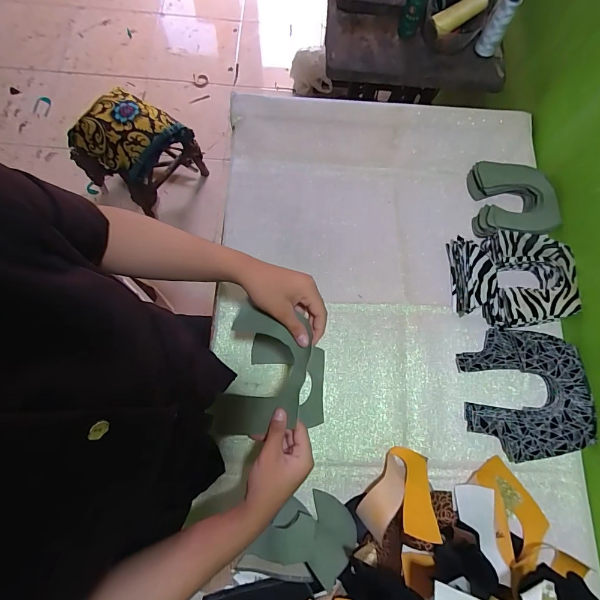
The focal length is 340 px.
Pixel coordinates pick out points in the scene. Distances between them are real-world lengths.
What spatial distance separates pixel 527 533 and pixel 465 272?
402mm

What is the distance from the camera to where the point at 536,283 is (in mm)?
623

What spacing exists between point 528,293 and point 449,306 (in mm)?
123

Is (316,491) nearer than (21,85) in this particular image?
Yes

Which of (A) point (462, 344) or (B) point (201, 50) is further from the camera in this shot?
(B) point (201, 50)

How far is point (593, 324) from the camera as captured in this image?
549 mm

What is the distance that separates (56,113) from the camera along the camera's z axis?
1.599 m

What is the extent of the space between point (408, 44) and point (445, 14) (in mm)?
83

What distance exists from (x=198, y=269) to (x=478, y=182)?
0.560 m

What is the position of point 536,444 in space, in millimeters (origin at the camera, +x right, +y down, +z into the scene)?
(359, 220, 524)

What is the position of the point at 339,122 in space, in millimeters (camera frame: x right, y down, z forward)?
(80, -358, 695)

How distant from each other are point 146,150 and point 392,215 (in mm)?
875

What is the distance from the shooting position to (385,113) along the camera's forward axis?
69.6cm

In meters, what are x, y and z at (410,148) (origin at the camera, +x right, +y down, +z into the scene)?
(0.222, -0.304, 0.690)

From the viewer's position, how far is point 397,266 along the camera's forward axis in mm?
627

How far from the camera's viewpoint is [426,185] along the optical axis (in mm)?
672

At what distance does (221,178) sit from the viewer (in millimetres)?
1548

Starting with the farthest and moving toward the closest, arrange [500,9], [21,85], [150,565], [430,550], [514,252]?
1. [21,85]
2. [500,9]
3. [514,252]
4. [430,550]
5. [150,565]

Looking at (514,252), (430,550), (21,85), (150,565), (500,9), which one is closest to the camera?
(150,565)

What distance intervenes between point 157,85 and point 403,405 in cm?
185.1

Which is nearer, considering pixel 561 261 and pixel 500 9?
pixel 561 261

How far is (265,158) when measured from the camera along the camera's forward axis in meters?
0.675

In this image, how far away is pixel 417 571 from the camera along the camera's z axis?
0.475 meters
